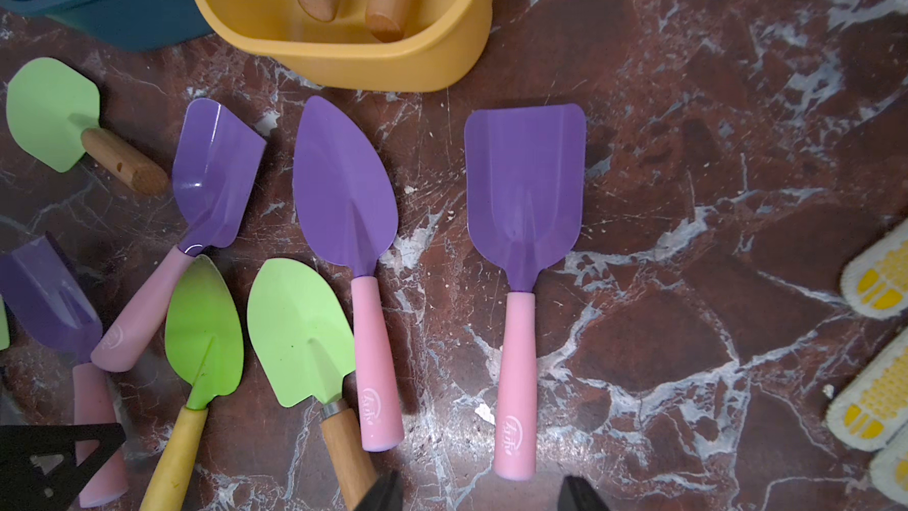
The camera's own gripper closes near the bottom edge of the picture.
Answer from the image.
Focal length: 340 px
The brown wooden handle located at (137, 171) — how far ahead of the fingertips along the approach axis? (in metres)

0.175 metres

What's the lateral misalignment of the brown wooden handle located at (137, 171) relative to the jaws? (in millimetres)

230 millimetres left

